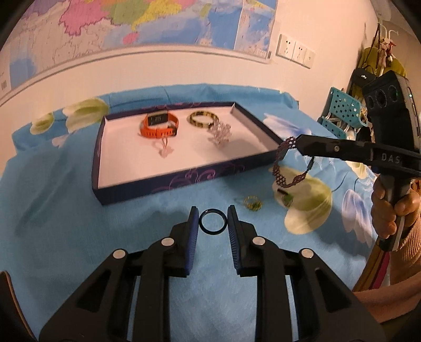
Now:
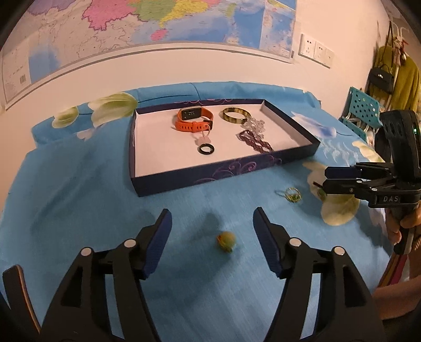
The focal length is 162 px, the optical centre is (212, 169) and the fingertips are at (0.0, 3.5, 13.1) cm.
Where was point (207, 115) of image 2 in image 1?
[174, 120]
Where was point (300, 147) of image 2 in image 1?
[267, 152]
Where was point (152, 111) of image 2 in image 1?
[120, 117]
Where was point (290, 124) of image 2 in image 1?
[259, 126]
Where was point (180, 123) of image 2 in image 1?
[145, 130]
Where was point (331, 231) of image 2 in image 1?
[295, 240]
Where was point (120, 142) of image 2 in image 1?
[89, 150]
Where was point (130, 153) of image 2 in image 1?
[94, 163]
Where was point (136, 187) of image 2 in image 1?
[99, 197]
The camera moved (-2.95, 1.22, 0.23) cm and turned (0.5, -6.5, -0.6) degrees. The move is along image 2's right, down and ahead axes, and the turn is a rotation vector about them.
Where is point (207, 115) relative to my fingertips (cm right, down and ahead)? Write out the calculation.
In image 1: (174, 120)
Lens distortion: too large to triangulate
Depth by eye ≈ 30.0 cm
Right of the camera ≈ -0.9 cm
Down from the camera ≈ -10.4 cm
Offset = (right, down, depth) − fingertips = (-0.9, -10.4, 30.0) − (0.0, 3.5, 13.1) = (-0.9, -13.9, 16.9) cm
Between the fingers? no
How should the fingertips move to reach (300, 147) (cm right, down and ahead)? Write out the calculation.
In image 1: (267, 152)
Lens distortion: too large to triangulate
Depth by eye ≈ 22.0 cm
Right of the camera ≈ 13.5 cm
Down from the camera ≈ -3.3 cm
Offset = (right, down, depth) − fingertips = (13.5, -3.3, 22.0) − (0.0, 3.5, 13.1) = (13.5, -6.8, 8.9) cm
Between the fingers? no
